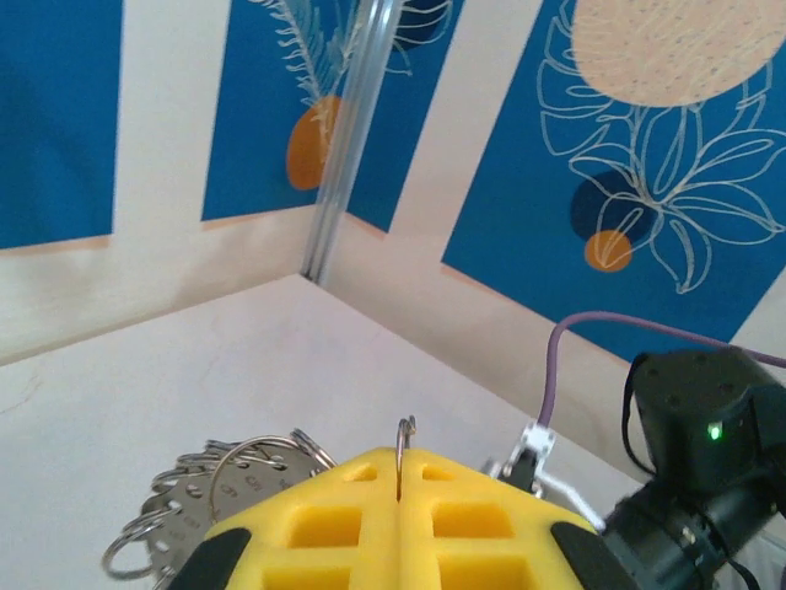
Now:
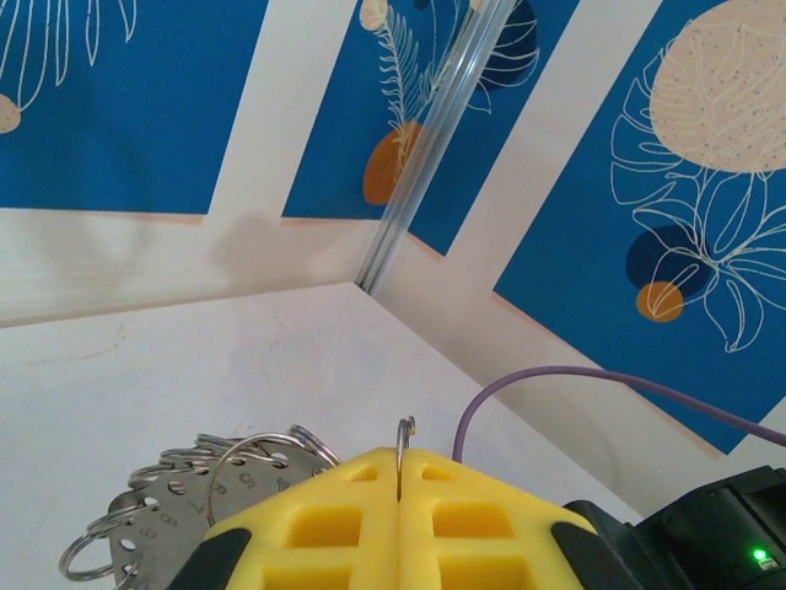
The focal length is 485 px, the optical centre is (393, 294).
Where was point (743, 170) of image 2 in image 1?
[674, 103]
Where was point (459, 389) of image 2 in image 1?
[424, 370]
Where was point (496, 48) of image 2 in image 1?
[406, 2]
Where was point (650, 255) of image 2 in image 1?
[592, 204]
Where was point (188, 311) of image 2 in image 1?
[113, 341]
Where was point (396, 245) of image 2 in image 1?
[336, 228]
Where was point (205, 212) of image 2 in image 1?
[110, 231]
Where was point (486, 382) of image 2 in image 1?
[449, 359]
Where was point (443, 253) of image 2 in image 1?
[386, 230]
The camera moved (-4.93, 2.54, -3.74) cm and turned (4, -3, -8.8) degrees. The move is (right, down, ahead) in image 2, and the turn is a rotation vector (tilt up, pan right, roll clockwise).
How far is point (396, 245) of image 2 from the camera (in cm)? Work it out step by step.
Same point in image 1: (336, 228)
Lens distortion: small
Without the rotation = (336, 228) rotated by (-4, 3, 8.8) degrees = (370, 256)
Parallax in x = 370 − 396 = -26 px
Pixels from centre = 370 − 393 = -23 px
Depth = (focal length × move right − pixels from centre × move ahead) ÷ parallax = (485 × (-4.93) − (-23) × (-3.74)) ÷ (-26) = (-2391.05 − 86.02) ÷ (-26) = -2477.07 ÷ (-26) = 95.3 cm
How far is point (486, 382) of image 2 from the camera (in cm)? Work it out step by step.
Same point in image 1: (449, 359)
Lens distortion: small
Without the rotation = (449, 359) rotated by (-4, 3, 8.8) degrees = (462, 404)
Parallax in x = 462 − 486 = -24 px
Pixels from centre = 462 − 393 = 69 px
Depth = (focal length × move right − pixels from centre × move ahead) ÷ parallax = (485 × (-4.93) − 69 × (-3.74)) ÷ (-24) = (-2391.05 − (-258.06)) ÷ (-24) = -2132.99 ÷ (-24) = 88.9 cm
